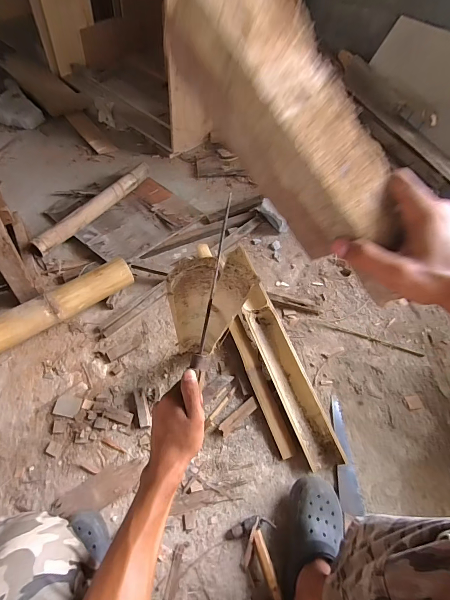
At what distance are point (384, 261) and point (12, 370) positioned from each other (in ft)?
3.054

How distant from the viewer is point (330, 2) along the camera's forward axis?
137.3cm

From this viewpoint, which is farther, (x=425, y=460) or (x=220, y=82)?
(x=425, y=460)

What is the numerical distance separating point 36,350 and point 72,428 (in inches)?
9.83

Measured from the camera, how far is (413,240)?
285 mm

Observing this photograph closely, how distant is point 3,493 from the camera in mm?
698

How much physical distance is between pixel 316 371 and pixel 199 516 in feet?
1.645

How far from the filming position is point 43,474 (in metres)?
0.733

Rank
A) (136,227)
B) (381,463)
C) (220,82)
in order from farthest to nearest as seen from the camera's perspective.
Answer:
(136,227), (381,463), (220,82)

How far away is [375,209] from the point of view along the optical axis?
0.295 meters

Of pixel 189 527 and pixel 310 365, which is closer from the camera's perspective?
pixel 189 527

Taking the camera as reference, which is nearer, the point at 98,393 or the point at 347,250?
the point at 347,250

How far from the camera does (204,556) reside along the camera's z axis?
686 millimetres

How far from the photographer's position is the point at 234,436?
2.729 ft

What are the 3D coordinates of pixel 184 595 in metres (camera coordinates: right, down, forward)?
(-0.086, 0.627, 0.642)

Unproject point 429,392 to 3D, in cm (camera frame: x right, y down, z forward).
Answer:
(58.1, 26.9, 95.4)

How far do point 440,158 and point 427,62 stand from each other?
393mm

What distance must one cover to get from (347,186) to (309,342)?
2.529 feet

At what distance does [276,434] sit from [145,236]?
0.760 metres

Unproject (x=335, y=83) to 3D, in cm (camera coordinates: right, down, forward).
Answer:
(8.9, -17.6, 27.9)

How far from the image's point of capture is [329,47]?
1.467 meters

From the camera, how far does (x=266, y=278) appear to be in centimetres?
109.2

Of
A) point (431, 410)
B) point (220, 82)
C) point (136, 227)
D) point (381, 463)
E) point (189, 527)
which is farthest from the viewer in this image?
point (136, 227)
